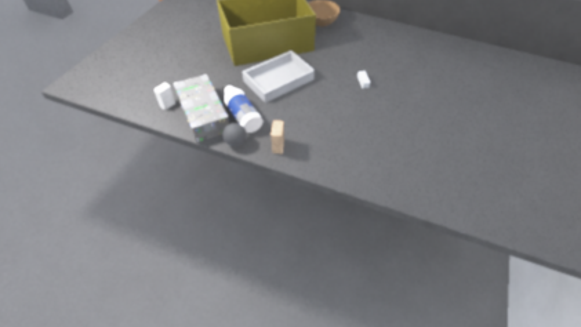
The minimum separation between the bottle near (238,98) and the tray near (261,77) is 4.6 cm.
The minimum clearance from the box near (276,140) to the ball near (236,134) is 6.9 cm.
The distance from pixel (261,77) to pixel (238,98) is 16.8 cm.
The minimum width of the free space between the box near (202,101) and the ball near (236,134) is 1.3 cm.
